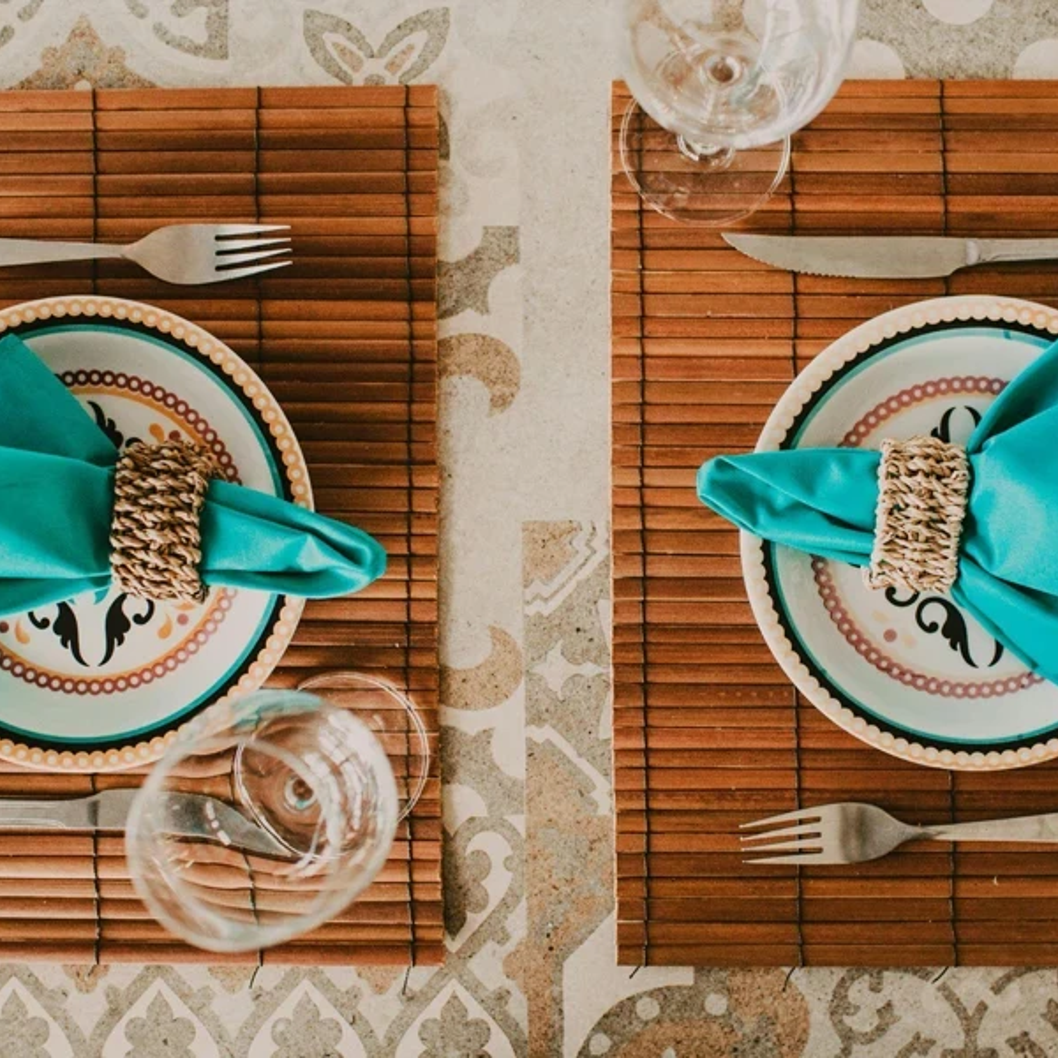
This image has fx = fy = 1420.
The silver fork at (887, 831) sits 658mm from the camera.
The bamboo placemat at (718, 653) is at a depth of 669mm.
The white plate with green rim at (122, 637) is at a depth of 658mm.
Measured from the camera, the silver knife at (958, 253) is 661mm away.
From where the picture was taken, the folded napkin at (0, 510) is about 593mm away.
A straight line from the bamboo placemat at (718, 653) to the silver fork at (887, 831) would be 113mm long.
